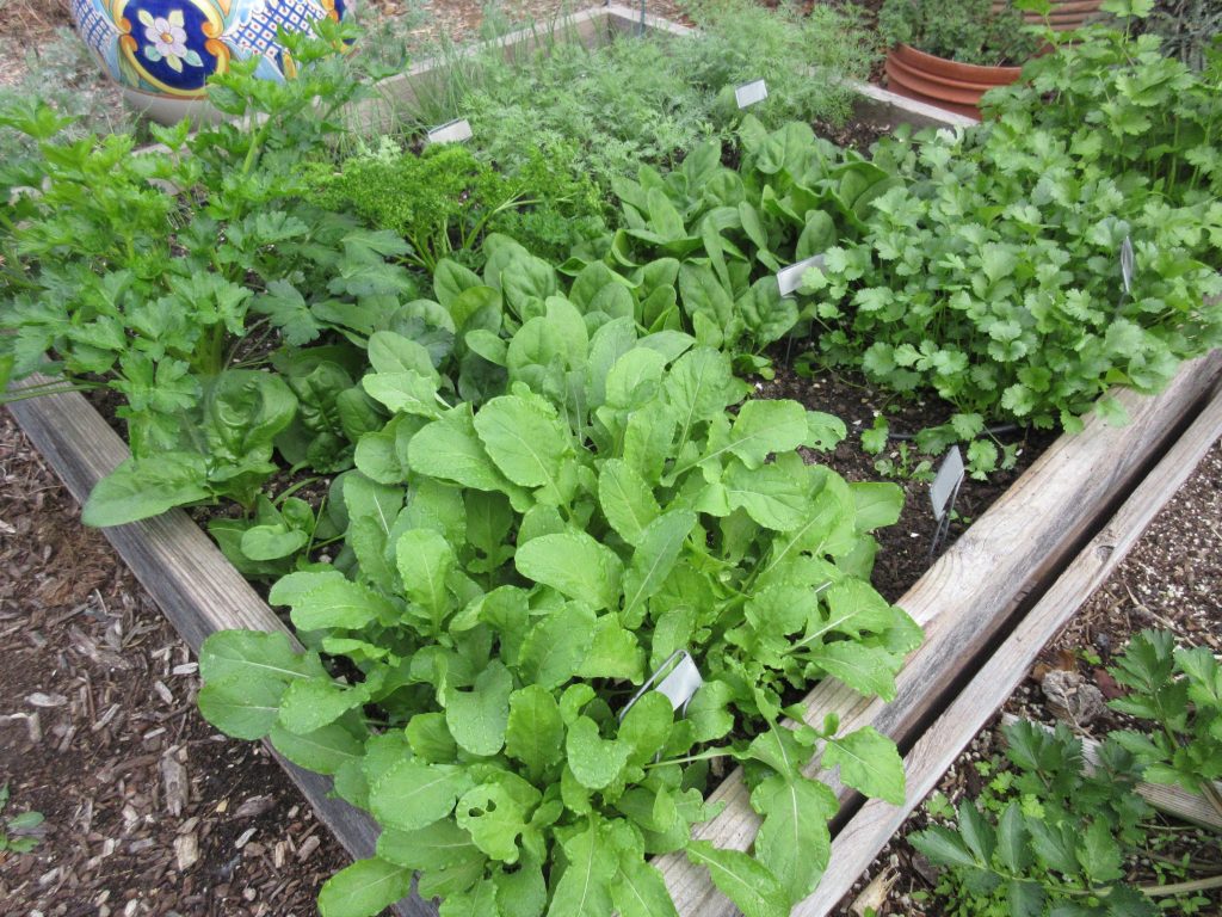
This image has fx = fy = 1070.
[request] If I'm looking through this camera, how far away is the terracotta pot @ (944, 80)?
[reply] I'd estimate 7.5 feet.
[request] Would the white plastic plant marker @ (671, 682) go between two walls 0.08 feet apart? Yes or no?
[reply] No.
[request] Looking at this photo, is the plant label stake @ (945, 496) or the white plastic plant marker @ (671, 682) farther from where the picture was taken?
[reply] The more distant is the plant label stake.
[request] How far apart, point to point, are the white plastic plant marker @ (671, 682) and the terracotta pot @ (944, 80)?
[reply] About 5.7 feet apart.
